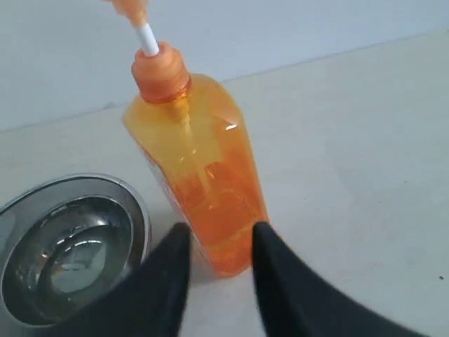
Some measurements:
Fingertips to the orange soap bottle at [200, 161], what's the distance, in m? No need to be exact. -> About 0.12 m.
